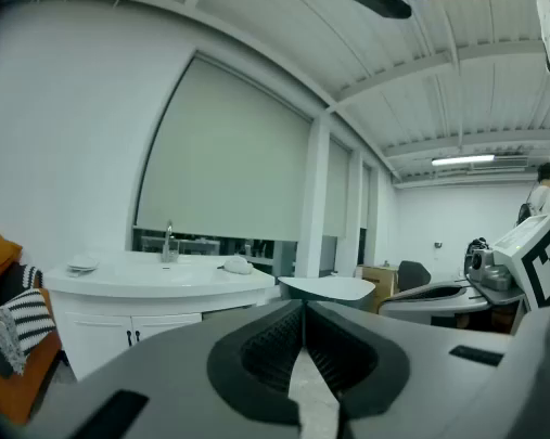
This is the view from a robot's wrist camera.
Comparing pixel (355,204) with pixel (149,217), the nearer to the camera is pixel (149,217).
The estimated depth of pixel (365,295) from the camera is 1.23 meters.
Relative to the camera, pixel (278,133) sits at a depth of 1.51 meters.
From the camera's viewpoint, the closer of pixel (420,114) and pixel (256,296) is pixel (256,296).
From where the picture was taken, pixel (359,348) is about 0.05 meters away.
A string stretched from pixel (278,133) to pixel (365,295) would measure 1.71 meters.
